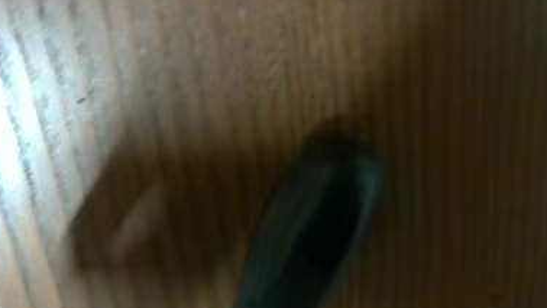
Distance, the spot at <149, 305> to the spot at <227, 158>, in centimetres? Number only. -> 4.5
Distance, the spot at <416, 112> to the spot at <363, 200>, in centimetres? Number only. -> 2.8
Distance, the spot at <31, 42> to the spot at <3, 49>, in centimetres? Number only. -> 0.6
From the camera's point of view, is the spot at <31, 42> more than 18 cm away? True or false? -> false
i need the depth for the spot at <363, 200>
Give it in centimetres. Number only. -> 10.1
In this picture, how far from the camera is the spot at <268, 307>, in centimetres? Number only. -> 10.6
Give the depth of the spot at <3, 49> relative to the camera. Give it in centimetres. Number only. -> 9.6
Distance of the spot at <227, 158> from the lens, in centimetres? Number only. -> 11.1
